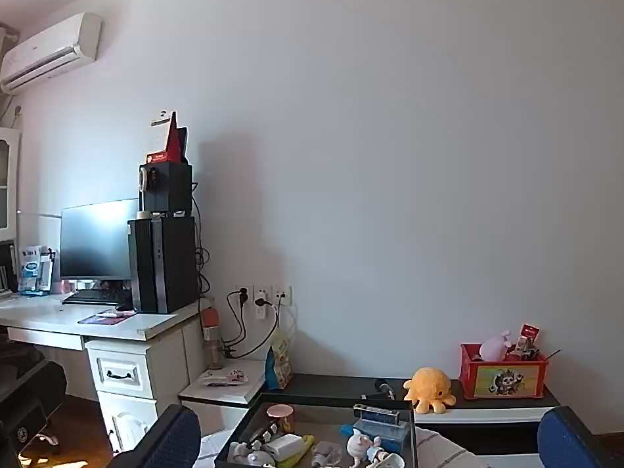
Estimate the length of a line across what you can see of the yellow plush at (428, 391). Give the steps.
True size ≈ 17.9 cm
Edges: (414, 374), (445, 410)
Size in pixels = √((445 − 414)² + (410 − 374)²) = 48 px
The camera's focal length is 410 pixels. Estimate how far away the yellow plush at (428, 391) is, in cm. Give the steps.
Depth = focal length × true size / size in pixels = 410 × 17.9 / 48 = 152.9 cm
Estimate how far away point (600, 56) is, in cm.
145.9
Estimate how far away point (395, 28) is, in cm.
152.3
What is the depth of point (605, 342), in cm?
167.9
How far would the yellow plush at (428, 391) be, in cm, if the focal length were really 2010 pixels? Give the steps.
Depth = focal length × true size / size in pixels = 2010 × 17.9 / 48 = 749.6 cm
